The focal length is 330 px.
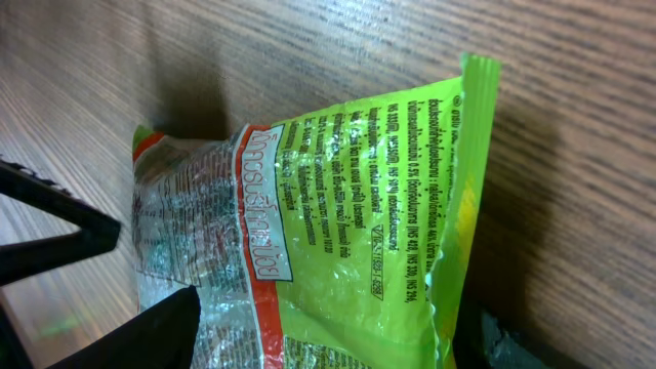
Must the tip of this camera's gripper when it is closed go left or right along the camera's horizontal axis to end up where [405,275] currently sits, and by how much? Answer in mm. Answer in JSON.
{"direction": "right", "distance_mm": 20}

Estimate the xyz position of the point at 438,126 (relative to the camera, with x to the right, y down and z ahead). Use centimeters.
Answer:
(2.5, -1.3, 7.4)

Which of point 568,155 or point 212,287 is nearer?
point 568,155

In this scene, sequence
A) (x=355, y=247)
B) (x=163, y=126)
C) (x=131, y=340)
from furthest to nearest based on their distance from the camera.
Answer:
(x=163, y=126) > (x=355, y=247) > (x=131, y=340)

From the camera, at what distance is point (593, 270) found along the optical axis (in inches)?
3.12

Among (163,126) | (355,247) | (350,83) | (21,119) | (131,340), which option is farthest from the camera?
(21,119)

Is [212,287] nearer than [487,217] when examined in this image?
No

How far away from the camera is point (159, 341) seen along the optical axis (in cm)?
7.3

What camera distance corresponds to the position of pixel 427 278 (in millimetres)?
76

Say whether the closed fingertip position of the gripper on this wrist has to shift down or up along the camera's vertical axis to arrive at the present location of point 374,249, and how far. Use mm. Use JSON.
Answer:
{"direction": "up", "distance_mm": 18}

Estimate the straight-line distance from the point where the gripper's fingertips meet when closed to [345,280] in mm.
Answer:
12

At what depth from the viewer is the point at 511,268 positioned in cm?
8.9

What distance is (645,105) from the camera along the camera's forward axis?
73mm

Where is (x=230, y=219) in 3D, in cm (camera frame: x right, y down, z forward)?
(-2.9, 1.1, 10.3)

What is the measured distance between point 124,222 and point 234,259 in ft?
0.41

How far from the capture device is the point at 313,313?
0.10m

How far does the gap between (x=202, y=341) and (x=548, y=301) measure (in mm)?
107

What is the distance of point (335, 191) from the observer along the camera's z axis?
0.09 m

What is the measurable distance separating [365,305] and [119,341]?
5.5cm

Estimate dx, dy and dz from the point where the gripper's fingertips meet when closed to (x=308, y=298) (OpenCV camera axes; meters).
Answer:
(-0.005, -0.002, 0.001)

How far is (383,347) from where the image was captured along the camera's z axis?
84mm

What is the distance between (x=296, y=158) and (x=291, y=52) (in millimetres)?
52

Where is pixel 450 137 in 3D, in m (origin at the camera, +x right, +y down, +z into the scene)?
(0.028, -0.010, 0.073)

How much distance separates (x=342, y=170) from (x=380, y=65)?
0.135 ft

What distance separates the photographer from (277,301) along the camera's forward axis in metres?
0.10

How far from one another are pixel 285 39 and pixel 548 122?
89 millimetres
